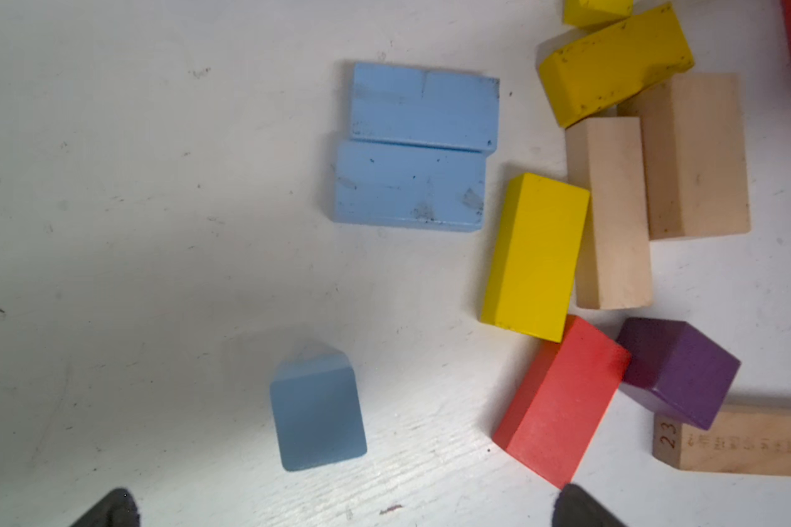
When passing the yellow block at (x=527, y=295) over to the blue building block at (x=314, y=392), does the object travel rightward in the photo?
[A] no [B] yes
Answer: A
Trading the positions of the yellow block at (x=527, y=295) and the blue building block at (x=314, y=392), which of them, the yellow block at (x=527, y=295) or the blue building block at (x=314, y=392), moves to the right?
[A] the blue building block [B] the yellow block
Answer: A
